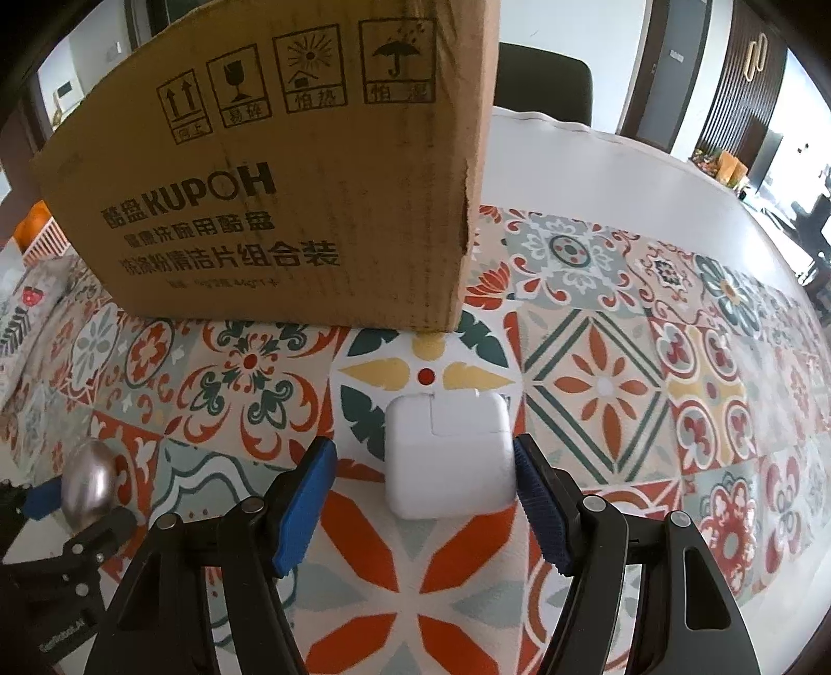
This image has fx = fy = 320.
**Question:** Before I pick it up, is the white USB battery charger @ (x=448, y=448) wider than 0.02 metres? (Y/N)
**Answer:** Y

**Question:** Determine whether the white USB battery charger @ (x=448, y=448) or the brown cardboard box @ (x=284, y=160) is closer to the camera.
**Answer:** the brown cardboard box

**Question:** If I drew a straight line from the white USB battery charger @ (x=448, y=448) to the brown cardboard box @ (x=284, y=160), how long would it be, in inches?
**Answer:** 4 inches

